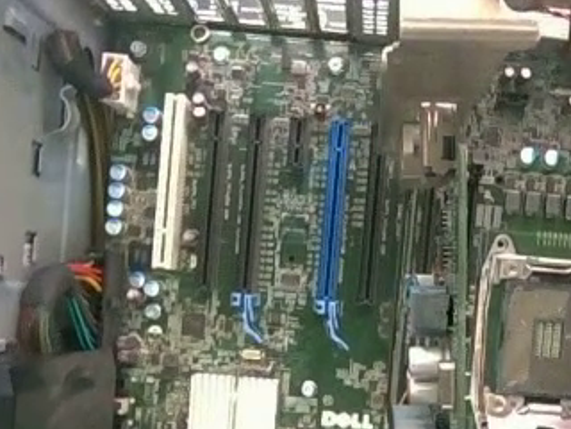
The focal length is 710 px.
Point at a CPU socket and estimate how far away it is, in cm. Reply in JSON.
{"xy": [550, 311], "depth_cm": 36.2}
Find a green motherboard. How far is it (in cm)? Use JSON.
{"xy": [264, 347], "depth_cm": 35.9}
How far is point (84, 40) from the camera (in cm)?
33.0
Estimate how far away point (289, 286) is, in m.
0.359
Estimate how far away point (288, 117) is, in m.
0.356
